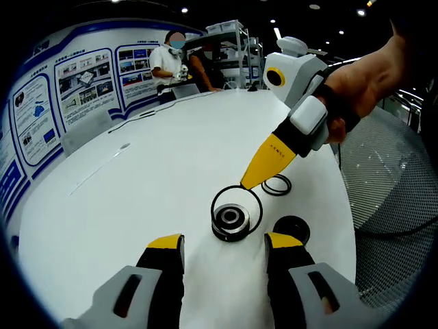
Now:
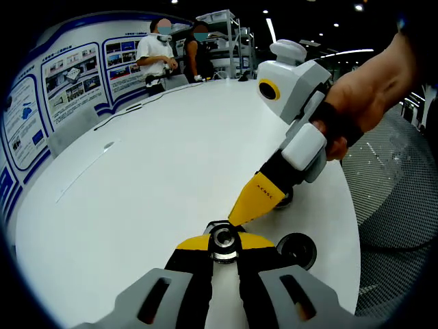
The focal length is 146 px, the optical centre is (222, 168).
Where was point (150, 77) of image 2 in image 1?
[162, 85]
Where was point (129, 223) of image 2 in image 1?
[145, 208]
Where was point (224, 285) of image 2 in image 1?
[227, 260]
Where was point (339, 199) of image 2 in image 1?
[334, 193]
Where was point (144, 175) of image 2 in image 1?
[160, 171]
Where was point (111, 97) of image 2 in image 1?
[124, 103]
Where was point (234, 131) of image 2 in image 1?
[242, 136]
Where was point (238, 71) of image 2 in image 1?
[248, 81]
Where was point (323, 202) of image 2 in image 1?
[319, 195]
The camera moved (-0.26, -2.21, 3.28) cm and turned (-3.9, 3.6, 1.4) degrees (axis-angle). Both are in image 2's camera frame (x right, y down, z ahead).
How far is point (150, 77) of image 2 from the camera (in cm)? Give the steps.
In image 1: (162, 85)
Lens distortion: too large to triangulate
Estimated depth ≈ 111.0 cm
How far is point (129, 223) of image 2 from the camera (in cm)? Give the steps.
In image 1: (145, 208)
Lens distortion: too large to triangulate
Estimated depth ≈ 15.6 cm
